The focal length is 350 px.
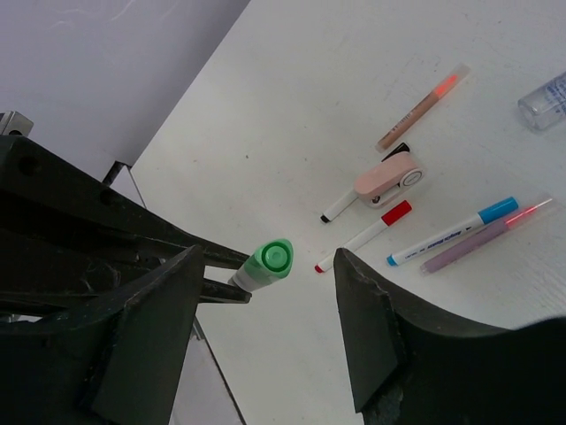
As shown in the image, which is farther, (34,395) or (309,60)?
(309,60)

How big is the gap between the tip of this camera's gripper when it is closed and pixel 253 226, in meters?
0.33

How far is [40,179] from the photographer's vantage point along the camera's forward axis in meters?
0.14

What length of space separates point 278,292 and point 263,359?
8.0cm

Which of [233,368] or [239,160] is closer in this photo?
[233,368]

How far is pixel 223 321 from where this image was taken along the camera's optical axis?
0.46 meters

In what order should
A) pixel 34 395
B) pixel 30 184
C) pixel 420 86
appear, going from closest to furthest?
pixel 34 395
pixel 30 184
pixel 420 86

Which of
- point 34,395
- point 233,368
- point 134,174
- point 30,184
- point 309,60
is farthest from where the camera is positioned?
point 134,174

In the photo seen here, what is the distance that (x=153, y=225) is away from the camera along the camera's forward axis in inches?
6.45

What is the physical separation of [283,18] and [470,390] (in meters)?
0.61

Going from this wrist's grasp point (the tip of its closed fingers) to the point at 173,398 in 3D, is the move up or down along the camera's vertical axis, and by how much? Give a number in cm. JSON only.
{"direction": "down", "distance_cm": 4.2}

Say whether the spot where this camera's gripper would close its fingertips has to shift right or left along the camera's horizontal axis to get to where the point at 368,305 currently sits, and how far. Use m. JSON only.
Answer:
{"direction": "right", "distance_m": 0.029}

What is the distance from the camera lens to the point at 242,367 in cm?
42.2

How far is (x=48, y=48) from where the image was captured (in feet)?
1.81

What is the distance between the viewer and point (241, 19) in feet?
2.03

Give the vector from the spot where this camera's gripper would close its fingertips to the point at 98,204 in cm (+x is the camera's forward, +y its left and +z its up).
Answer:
(0.2, 7.5, 2.2)

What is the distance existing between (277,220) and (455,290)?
0.733 ft

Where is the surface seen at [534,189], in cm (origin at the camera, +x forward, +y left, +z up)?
(29.4, -21.6, 2.4)

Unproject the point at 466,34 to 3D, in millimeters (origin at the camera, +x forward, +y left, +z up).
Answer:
(366, -196, 195)

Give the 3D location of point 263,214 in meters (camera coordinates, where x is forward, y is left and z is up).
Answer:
(0.467, 0.027, 0.004)

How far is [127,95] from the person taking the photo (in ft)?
2.17

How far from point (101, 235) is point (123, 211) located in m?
0.03

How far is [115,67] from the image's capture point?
62.0 cm

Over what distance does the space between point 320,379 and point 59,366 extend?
349 millimetres

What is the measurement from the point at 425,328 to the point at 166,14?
70.1cm

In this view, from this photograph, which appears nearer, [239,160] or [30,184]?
[30,184]

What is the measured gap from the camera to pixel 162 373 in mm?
100
